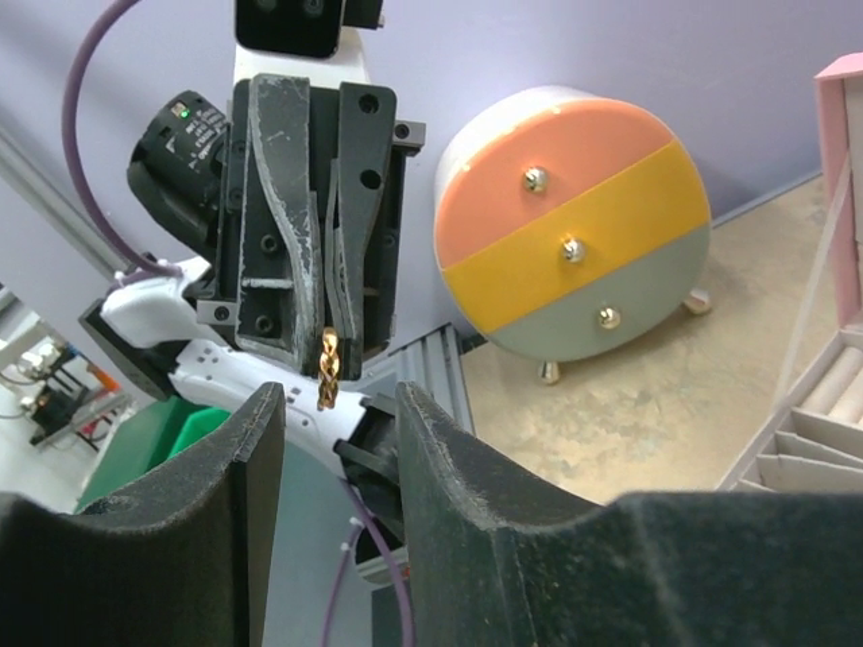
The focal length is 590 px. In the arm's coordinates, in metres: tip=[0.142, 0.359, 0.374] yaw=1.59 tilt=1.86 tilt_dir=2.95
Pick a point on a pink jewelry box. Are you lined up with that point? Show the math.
Pink jewelry box: pixel (828, 445)
Spot straight below the gripper: (339, 392)
Offset right in the image ≈ 0.154 m
Offset up in the image ≈ 0.145 m, ignoring height (the point only appears below the landing spot because of the viewpoint)
Image right, in the arm's axes = (cos(yaw), sin(yaw)) = (cos(1.59), sin(1.59)) = (-0.019, 1.000)
Image up, in the arm's axes = (-sin(yaw), cos(yaw)) = (-1.000, -0.019)
Move = offset right × image right + offset up × image up = 0.154 × (-0.019, 1.000) + 0.145 × (-1.000, -0.019) = (-0.148, 0.151) m
Goal = tip + move = (0.142, 0.359) + (-0.148, 0.151) = (-0.006, 0.510) m
Distance to move = √((-0.148)² + 0.151²) = 0.211 m
Lined up (within 0.02 m)? 0.211 ≥ 0.02, so no
